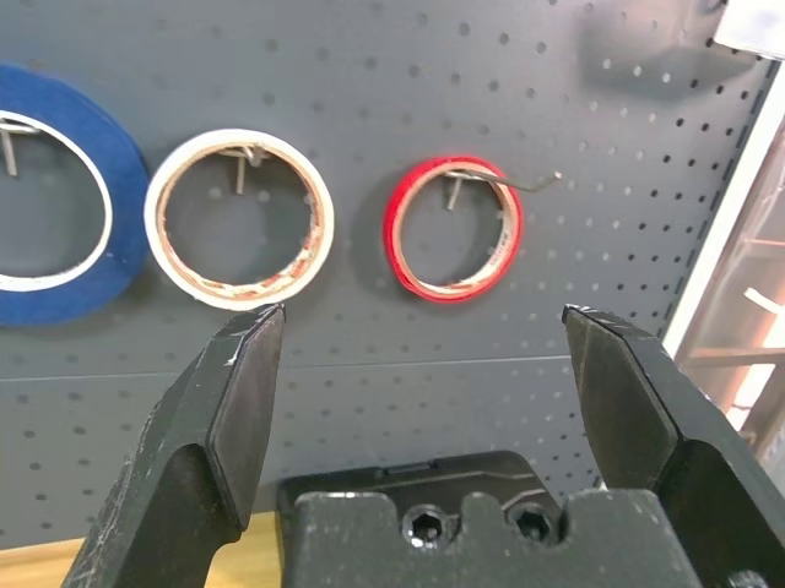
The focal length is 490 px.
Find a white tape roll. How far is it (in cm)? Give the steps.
Position in the image: (243, 297)
Opposite edges: (172, 152), (305, 285)
Size in pixels = √((305 − 172)² + (285 − 152)²) = 188 px
True size ≈ 8.9 cm
Distance = focal length × true size / size in pixels = 490 × 8.9 / 188 = 23.2 cm
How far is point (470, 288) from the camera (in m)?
0.305
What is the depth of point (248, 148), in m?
0.226
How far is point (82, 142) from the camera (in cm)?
21.4
